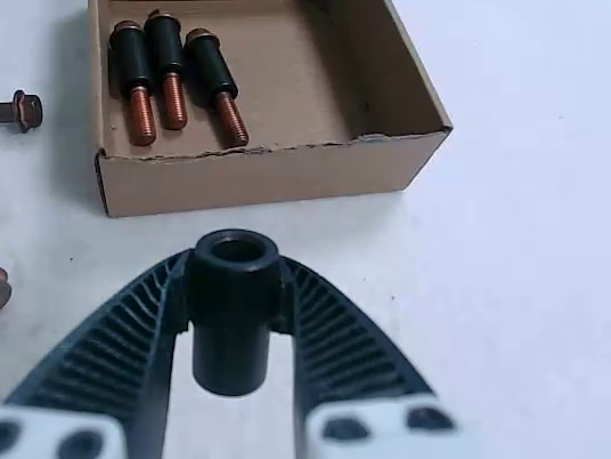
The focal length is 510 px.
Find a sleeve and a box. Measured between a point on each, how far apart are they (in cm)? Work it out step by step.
Sleeve: pixel (236, 311), depth ≈ 12.1 cm
Box: pixel (258, 179), depth ≈ 22.5 cm
Gap in the image plane ≈ 3.3 cm
Depth gap = 22.5 − 12.1 = 10.4 cm
Straight-line distance = √(gap in the image plane² + depth gap²) = √(3.3² + 10.4²) = 10.9 cm
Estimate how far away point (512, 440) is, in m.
0.204
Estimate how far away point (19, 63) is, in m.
0.276
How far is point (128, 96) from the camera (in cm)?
26.4
